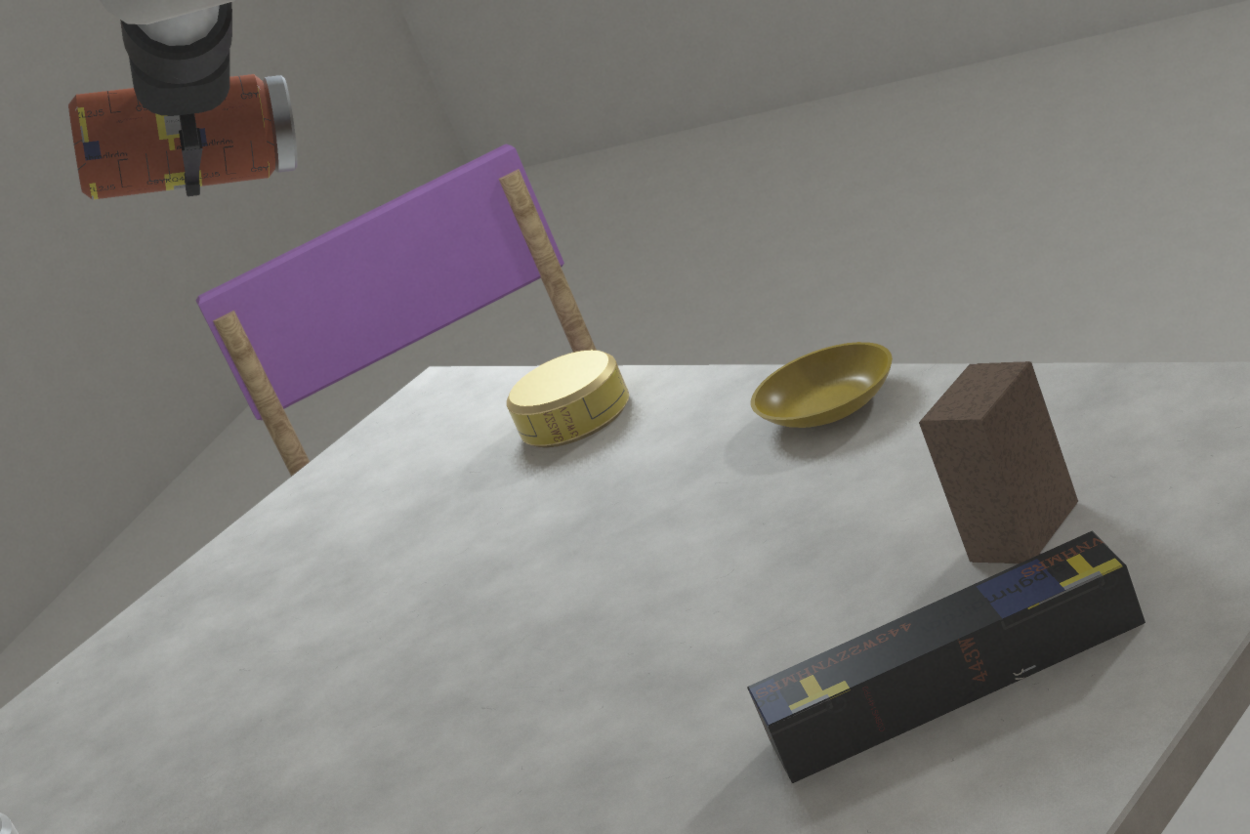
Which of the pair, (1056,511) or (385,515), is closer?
(1056,511)

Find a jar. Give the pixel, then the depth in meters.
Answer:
(151,143), 1.429 meters

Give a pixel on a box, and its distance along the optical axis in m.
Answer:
[946,654], 1.055 m

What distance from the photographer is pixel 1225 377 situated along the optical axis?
4.131 ft

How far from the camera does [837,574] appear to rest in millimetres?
1227

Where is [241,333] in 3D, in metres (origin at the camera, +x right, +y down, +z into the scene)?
(-0.450, -0.098, 2.531)

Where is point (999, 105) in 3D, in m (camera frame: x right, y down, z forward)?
(0.806, -0.669, 4.643)

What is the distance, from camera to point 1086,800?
0.97 m

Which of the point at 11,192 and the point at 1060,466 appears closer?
the point at 1060,466

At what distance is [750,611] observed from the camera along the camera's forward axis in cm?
122.7

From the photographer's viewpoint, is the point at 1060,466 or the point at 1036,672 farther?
the point at 1060,466

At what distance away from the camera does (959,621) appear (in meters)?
1.07

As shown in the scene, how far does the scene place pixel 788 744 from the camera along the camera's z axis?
1.05m

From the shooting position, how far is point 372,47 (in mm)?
5350

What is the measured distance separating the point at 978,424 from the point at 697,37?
417.2 cm

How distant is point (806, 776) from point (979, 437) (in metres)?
0.20

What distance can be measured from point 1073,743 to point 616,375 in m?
0.60

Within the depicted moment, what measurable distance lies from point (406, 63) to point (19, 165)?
1415 millimetres

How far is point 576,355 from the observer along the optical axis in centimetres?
157.5
